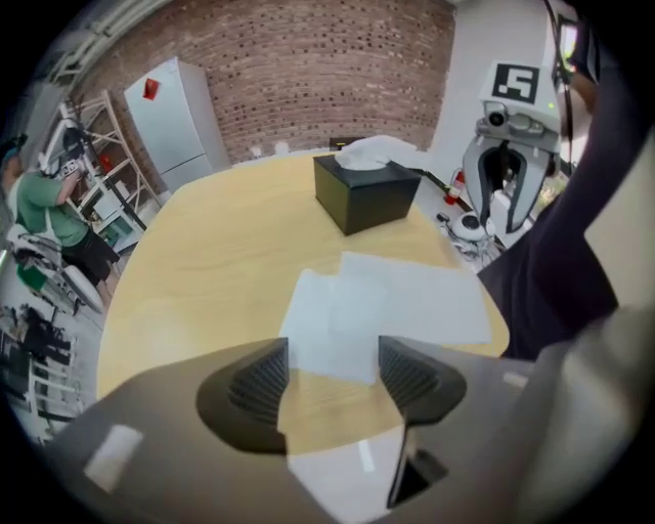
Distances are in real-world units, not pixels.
Now find how far the spot at pixel 351,131 is from the spot at pixel 256,237.
195.1 cm
I need to know: is the spot at pixel 351,131 over 60 cm from the camera?
yes
Quick one: depth of the spot at pixel 323,330?
13.5 cm
Tell me the distance between the camera and the spot at pixel 210,157.
96.6 cm
I need to know if the spot at pixel 316,212 is closer than 60 cm to the camera.
yes
Depth to the spot at pixel 348,337, please.
13.1 cm
